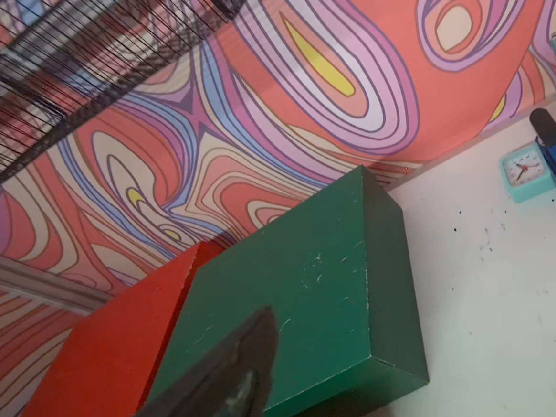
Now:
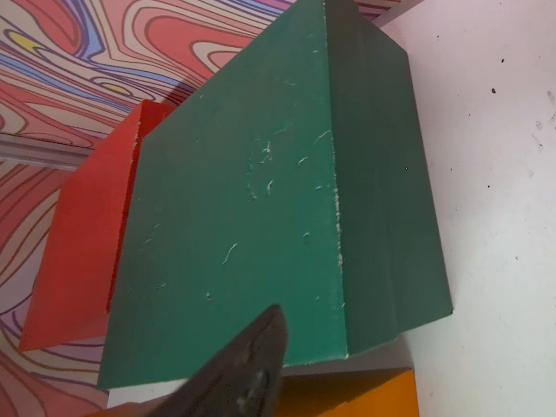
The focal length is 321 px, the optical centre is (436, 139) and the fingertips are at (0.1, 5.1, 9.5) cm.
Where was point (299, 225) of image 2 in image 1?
[340, 294]
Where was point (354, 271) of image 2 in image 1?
[376, 313]
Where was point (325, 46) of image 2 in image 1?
[361, 198]
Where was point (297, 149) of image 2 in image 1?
[340, 254]
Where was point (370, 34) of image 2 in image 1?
[382, 196]
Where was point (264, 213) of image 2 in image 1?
[313, 293]
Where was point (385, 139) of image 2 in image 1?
[389, 254]
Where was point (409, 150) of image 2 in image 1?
[402, 266]
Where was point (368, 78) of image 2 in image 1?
[381, 218]
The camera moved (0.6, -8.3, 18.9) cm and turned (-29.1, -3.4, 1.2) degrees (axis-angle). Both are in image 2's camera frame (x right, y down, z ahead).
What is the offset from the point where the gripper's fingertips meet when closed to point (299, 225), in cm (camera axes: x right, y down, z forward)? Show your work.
In image 1: (340, 294)
Lens distortion: small, but non-square pixels can throw off triangulation
Depth by eye ≈ 20.7 cm
Right of the camera ≈ -8.8 cm
Down from the camera ≈ 5.2 cm
Offset = (right, down, depth) − fingertips = (-8.8, 5.2, 20.7) − (0.1, 5.1, 9.5) = (-8.9, 0.1, 11.2) cm
Between the fingers? no
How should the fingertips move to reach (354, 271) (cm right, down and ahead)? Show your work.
In image 1: (376, 313)
Lens distortion: small
Corrected for the turn = (376, 313) rotated by (29.1, 3.4, -1.2) degrees = (403, 136)
Shift in y = 136 − 271 = -135 px
Pixels from centre = 136 − 139 = -3 px
Depth = (focal length × move down − pixels from centre × move ahead) ÷ shift = (321 × (-8.3) − (-3) × 18.9) ÷ (-135) = (-2664.3 − (-56.7)) ÷ (-135) = -2607.6 ÷ (-135) = 19.3 cm
Right of the camera ≈ -4.9 cm
Down from the camera ≈ 7.4 cm
Offset = (right, down, depth) − fingertips = (-4.9, 7.4, 19.3) − (0.1, 5.1, 9.5) = (-5.0, 2.3, 9.8) cm
Between the fingers? no
